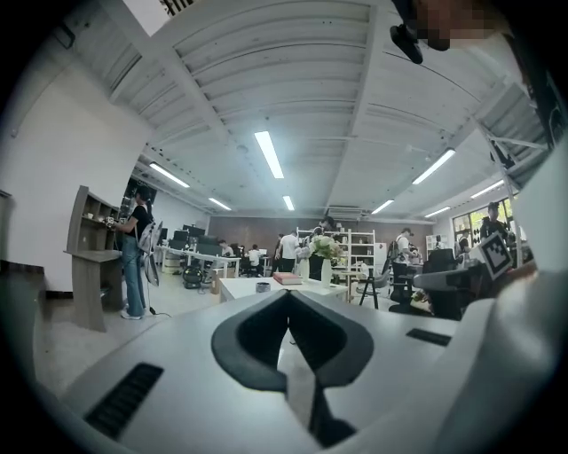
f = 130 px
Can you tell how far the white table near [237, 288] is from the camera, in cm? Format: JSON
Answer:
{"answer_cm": 76.6}
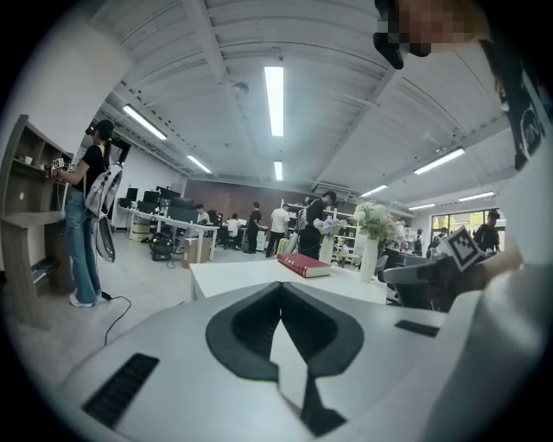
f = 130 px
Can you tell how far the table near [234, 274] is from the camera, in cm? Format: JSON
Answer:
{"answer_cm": 47.7}
